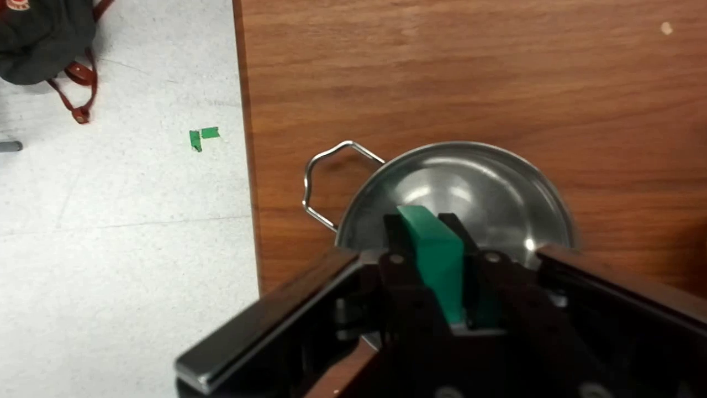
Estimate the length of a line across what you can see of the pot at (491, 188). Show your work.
Real span: about 11.6 cm
Opposite edges: (304, 186), (566, 208)
Span in the image = sqrt((566 - 304)^2 + (208 - 186)^2) = 263 px
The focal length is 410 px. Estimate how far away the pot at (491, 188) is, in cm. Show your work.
Distance = focal length * real span / span in the image = 410 * 11.6 / 263 = 18.1 cm
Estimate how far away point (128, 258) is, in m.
1.030
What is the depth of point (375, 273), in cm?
12.8
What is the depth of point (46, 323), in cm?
106.6
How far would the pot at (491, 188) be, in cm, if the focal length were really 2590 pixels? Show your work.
Distance = focal length * real span / span in the image = 2590 * 11.6 / 263 = 114.2 cm
